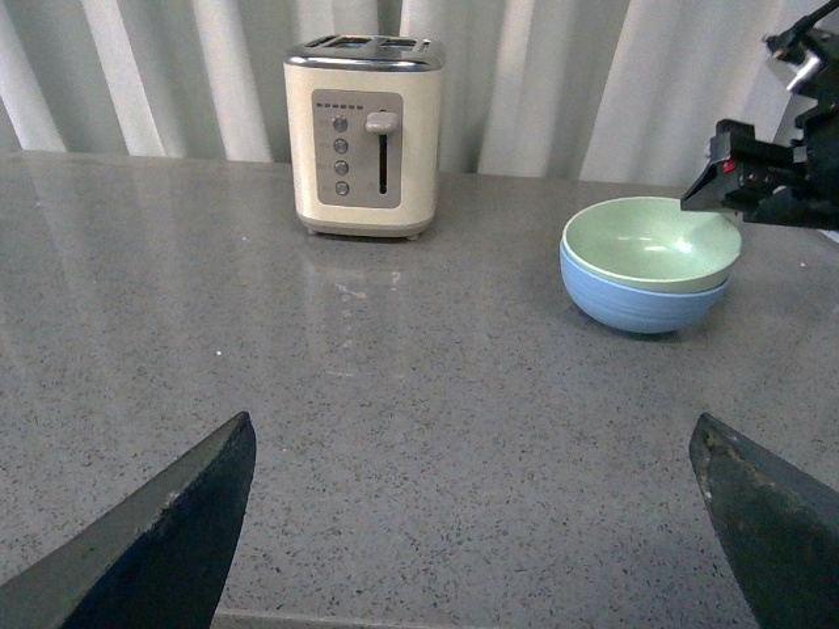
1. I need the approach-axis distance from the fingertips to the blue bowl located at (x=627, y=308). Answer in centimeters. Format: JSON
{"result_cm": 26.3}
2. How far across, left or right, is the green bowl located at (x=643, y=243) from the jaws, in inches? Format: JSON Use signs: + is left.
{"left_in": -7.7}
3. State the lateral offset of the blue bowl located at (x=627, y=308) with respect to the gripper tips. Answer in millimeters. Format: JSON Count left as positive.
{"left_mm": -146}
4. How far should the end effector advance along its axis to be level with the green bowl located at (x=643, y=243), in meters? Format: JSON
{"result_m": 0.371}
